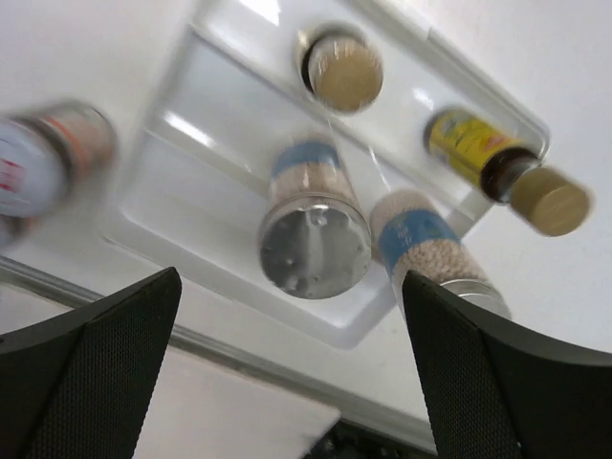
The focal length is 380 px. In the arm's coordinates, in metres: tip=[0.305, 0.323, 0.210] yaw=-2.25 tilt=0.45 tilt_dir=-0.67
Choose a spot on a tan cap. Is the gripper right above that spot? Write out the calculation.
Tan cap: at (545, 198)
Where the gripper would land: (293, 236)
Gap right in the image ≈ 0.119 m
Gap up in the image ≈ 0.019 m
Image right, in the arm's axes = (cos(yaw), sin(yaw)) = (cos(-2.25), sin(-2.25)) = (-0.628, -0.778)
Image up, in the arm's axes = (-sin(yaw), cos(yaw)) = (0.778, -0.628)
Move = gap right · image right + gap up · image up = 0.119 · (-0.628, -0.778) + 0.019 · (0.778, -0.628) = (-0.060, -0.105) m
Target = tip + move = (0.305, 0.323) + (-0.060, -0.105) = (0.245, 0.218) m
Distance to move = √((-0.060)² + (-0.105)²) = 0.121 m
Lined up (within 0.02 m)? 0.121 ≥ 0.02, so no
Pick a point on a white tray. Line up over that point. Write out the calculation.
White tray: at (187, 206)
Where the gripper would land: (293, 236)
Gap right in the image ≈ -0.101 m
Gap up in the image ≈ -0.043 m, ignoring height (the point only appears above the landing spot because of the viewpoint)
Image right, in the arm's axes = (cos(yaw), sin(yaw)) = (cos(-2.25), sin(-2.25)) = (-0.628, -0.778)
Image up, in the arm's axes = (-sin(yaw), cos(yaw)) = (0.778, -0.628)
Move = gap right · image right + gap up · image up = -0.101 · (-0.628, -0.778) + (-0.043) · (0.778, -0.628) = (0.030, 0.106) m
Target = tip + move = (0.305, 0.323) + (0.030, 0.106) = (0.335, 0.429) m
Distance to move = √(0.030² + 0.106²) = 0.110 m
Lined up before moving (within 0.02 m)? 0.110 ≥ 0.02, so no
